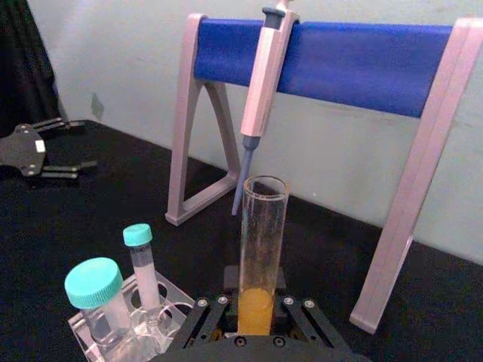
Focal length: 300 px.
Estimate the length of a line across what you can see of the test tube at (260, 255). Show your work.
True span ~ 1.7 cm
Edges: (240, 254), (280, 257)
Span in the image = sqrt((280 - 240)**2 + (257 - 254)**2) = 40 px
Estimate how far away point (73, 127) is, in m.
0.395
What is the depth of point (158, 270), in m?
0.364
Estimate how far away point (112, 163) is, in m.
0.613
